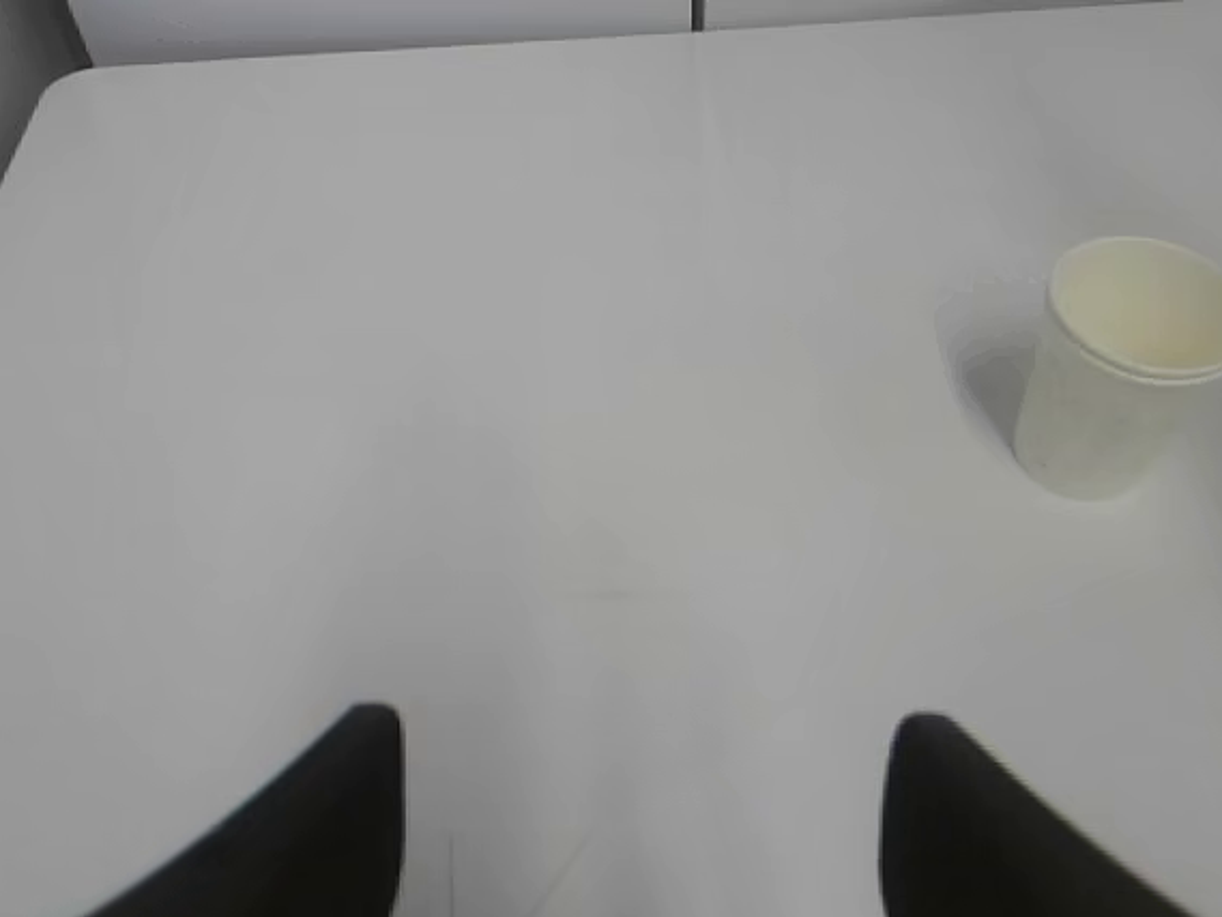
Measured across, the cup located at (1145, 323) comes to 62 millimetres.
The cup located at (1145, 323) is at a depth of 391 millimetres.
